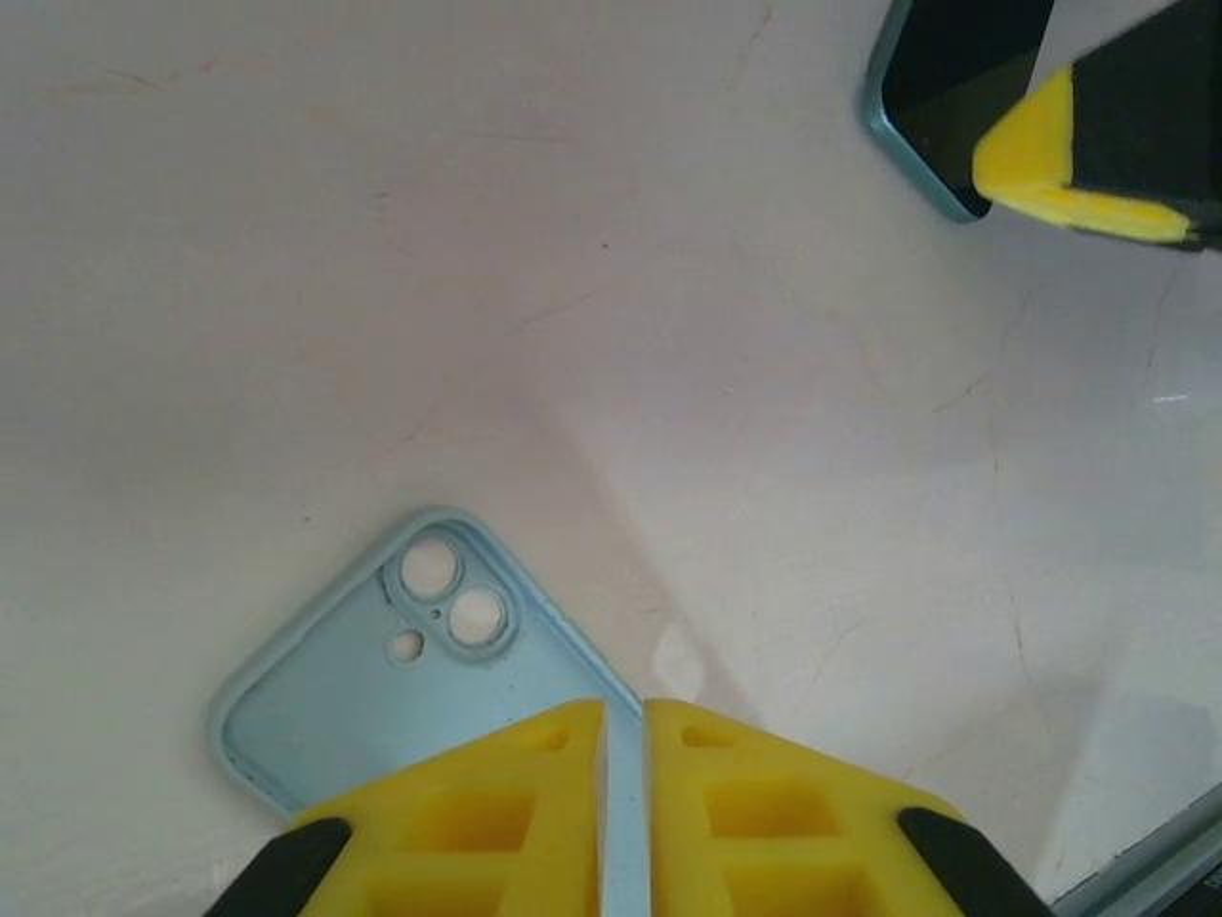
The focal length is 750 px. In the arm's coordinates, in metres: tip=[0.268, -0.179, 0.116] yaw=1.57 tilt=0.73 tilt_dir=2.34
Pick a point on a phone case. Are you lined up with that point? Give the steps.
Phone case: at (329, 711)
Where the gripper would land if lowered vertically: (400, 619)
Gap right in the picture ≈ -0.016 m
Gap up in the picture ≈ -0.019 m
Picture right, in the arm's axes = (cos(yaw), sin(yaw)) = (cos(1.57), sin(1.57)) = (0.001, 1.000)
Picture up, in the arm's axes = (-sin(yaw), cos(yaw)) = (-1.000, 0.001)
Move = gap right × picture right + gap up × picture up = -0.016 × (0.001, 1.000) + (-0.019) × (-1.000, 0.001) = (0.019, -0.016) m
Goal = tip + move = (0.268, -0.179) + (0.019, -0.016) = (0.287, -0.195) m
Distance to move = √(0.019² + (-0.016)²) = 0.025 m
Lined up (within 0.02 m)? 0.025 ≥ 0.02, so no
